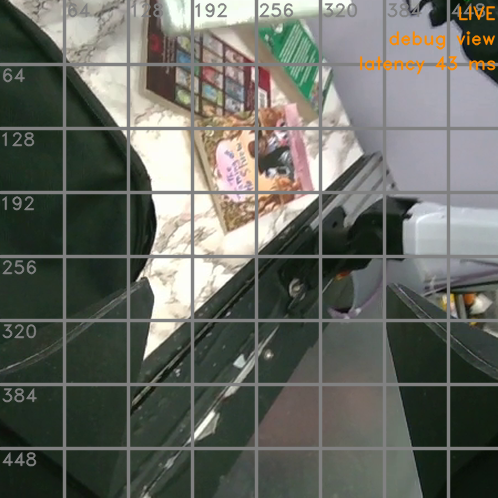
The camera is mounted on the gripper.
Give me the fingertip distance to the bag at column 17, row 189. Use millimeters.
222 mm
